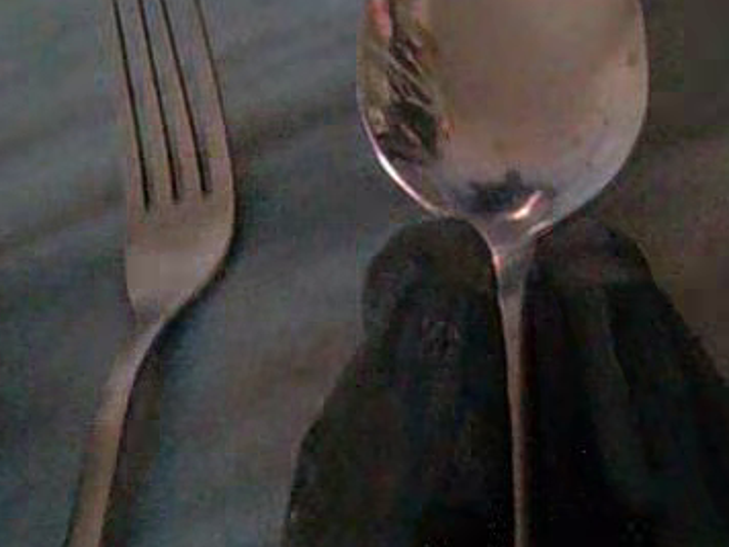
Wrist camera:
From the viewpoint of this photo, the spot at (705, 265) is 9.9 centimetres away.
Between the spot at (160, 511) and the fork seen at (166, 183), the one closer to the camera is the spot at (160, 511).
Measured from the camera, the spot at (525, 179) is 10.9 centimetres away.
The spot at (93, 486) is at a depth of 11.8 centimetres.
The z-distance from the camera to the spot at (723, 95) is 11.1 centimetres.
